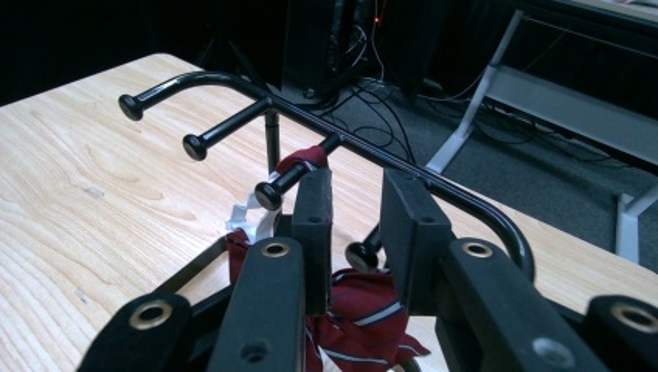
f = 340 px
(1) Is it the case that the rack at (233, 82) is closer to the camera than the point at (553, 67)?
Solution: yes
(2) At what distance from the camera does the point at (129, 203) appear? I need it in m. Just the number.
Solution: 0.35
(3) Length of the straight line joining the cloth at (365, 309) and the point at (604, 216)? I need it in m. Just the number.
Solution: 1.61
